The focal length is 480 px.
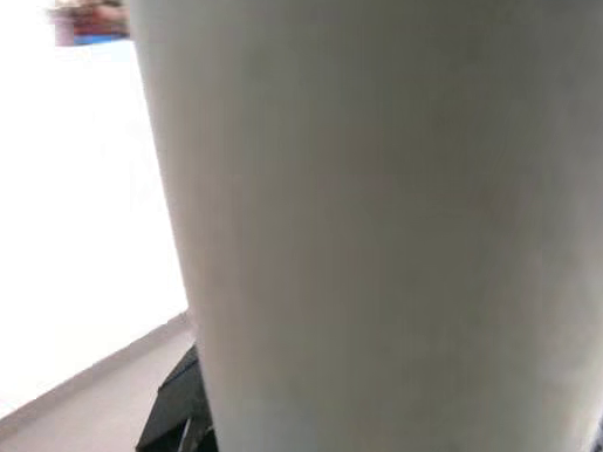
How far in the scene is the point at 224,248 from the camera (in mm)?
49

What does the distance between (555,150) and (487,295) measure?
0.56 inches

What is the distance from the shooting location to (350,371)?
48 mm

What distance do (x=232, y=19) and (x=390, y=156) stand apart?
17mm

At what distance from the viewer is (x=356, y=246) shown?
0.042 metres

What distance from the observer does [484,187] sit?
0.129ft

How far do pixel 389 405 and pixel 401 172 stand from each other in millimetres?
26

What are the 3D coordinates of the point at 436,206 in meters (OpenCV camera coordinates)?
(0.012, -0.002, 0.040)

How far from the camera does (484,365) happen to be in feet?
0.153

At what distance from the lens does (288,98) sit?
1.54 inches

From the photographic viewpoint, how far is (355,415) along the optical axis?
0.051 m

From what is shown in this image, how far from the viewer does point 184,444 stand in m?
0.063

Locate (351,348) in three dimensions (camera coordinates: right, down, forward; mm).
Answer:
(5, 12, 47)

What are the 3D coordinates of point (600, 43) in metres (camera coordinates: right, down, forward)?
(0.023, -0.014, 0.036)

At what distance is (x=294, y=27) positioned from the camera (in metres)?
0.037

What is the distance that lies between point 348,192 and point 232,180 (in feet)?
0.038
